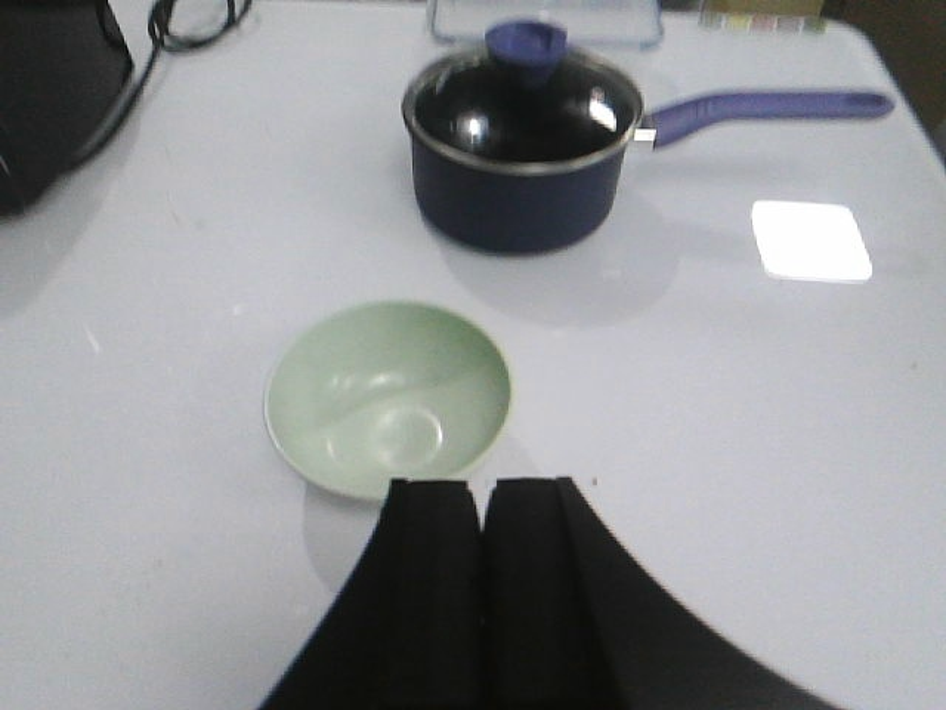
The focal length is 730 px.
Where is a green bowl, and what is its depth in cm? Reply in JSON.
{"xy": [392, 391], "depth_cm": 46.9}
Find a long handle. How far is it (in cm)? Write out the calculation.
Position in the image: (674, 122)
Edge pixels: (649, 125), (879, 94)
Size in the image = √((879 − 649)² + (125 − 94)²) = 232 px
Physical size ≈ 15.8 cm
Distance = focal length × physical size ÷ size in the image = 730 × 15.8 ÷ 232 = 49.7 cm
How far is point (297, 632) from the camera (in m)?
0.369
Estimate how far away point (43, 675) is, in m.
0.353
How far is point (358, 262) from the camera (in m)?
0.541
